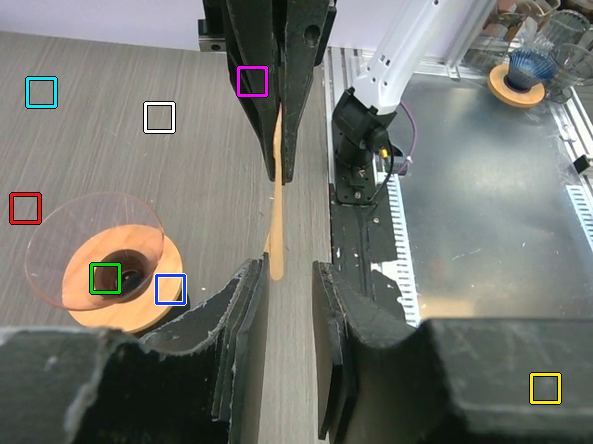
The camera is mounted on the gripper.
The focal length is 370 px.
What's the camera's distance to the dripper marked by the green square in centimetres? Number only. 38.0
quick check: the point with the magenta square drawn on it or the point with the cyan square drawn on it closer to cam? point with the magenta square drawn on it
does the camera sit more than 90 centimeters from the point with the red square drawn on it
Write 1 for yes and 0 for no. 0
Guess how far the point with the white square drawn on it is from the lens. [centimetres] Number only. 66.6
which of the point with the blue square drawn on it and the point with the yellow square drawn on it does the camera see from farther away point with the blue square drawn on it
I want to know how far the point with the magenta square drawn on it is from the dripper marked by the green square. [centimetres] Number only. 29.6
